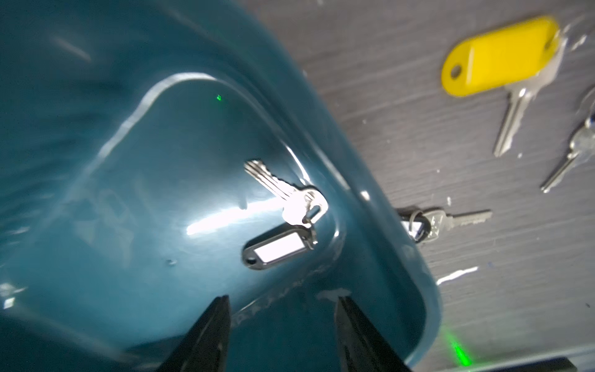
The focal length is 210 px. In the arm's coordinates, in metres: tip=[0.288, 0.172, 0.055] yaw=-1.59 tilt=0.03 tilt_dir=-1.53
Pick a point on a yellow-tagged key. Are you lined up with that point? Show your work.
Yellow-tagged key: at (500, 57)
Spot straight below the gripper: (288, 241)
Error right in the image ≈ 0.093 m
Error up in the image ≈ 0.096 m
Image right, in the arm's axes = (cos(yaw), sin(yaw)) = (cos(-1.59), sin(-1.59)) = (-0.019, -1.000)
Image up, in the arm's axes = (-sin(yaw), cos(yaw)) = (1.000, -0.019)
Move = error right * image right + error up * image up = 0.093 * (-0.019, -1.000) + 0.096 * (1.000, -0.019) = (0.094, -0.095) m
Goal = tip + move = (0.288, 0.172) + (0.094, -0.095) = (0.382, 0.077) m
Length of the move = sqrt(0.094^2 + (-0.095)^2) = 0.134 m
Lined up (within 0.02 m)? 0.134 >= 0.02, so no
